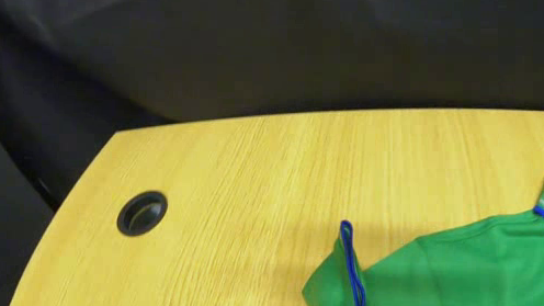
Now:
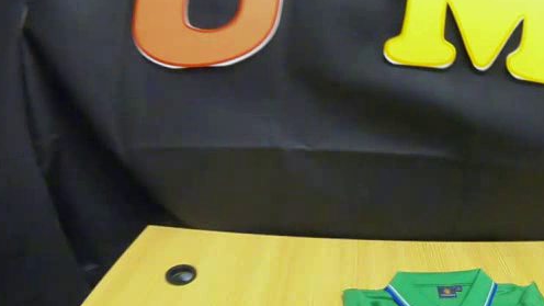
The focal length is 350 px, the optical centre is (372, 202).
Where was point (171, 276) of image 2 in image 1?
[131, 217]
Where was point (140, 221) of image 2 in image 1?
[110, 128]
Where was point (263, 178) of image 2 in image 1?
[274, 14]
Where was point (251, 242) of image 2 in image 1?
[269, 134]
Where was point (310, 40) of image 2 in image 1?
out of view
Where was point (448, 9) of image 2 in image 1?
out of view
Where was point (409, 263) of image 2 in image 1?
out of view
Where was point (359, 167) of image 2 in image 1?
out of view
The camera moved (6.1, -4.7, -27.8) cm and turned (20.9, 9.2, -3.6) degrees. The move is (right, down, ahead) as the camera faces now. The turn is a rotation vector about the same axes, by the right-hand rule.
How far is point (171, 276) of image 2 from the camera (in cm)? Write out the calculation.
Match in image 1: (131, 217)
Lens distortion: too large to triangulate
Depth by eye ≈ 48.2 cm
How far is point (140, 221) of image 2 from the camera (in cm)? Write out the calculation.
Match in image 1: (110, 128)
Lens distortion: too large to triangulate
Depth by eye ≈ 60.6 cm
